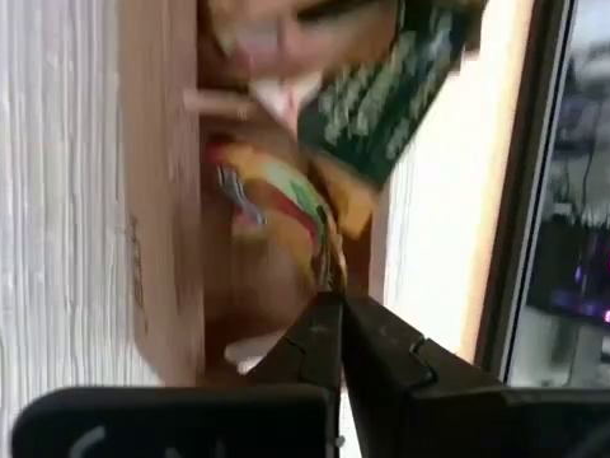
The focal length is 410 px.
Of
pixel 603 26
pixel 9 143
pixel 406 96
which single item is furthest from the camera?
pixel 603 26

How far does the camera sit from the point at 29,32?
0.387 ft

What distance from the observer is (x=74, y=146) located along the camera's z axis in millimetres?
129

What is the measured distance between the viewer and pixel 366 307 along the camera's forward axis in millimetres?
91

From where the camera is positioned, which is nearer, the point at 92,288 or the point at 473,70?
the point at 92,288

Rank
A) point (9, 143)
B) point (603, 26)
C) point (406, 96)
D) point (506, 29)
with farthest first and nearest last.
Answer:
point (603, 26) > point (506, 29) > point (9, 143) > point (406, 96)

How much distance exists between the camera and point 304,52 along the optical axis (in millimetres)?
100

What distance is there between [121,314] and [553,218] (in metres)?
2.352

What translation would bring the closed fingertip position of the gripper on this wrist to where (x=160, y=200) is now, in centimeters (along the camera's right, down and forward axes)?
(-4.9, -2.7, 0.3)

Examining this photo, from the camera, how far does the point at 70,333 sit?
0.135 metres

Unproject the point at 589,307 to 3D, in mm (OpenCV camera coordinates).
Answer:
(1374, 379, 1988)

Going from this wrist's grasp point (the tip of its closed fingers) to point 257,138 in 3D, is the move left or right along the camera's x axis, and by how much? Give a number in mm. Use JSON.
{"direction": "left", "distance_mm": 23}

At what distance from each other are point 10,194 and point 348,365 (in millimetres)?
110

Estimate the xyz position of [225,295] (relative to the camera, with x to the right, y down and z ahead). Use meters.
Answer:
(-0.030, 0.025, 0.154)

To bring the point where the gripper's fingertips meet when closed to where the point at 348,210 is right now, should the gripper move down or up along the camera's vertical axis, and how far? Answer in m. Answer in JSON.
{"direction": "up", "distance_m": 0.024}

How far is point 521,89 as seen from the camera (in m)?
0.274

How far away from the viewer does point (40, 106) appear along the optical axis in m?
0.122

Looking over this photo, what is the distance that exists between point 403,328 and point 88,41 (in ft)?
0.413

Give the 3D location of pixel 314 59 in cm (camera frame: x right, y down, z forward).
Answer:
(0.2, -4.1, 9.9)

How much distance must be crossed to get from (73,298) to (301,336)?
97 mm

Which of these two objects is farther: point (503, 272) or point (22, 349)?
point (503, 272)

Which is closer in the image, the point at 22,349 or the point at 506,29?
the point at 22,349

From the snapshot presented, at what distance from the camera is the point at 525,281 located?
27.8cm

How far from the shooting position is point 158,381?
155mm

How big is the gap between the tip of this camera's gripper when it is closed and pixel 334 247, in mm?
15

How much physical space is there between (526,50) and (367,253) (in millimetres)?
231
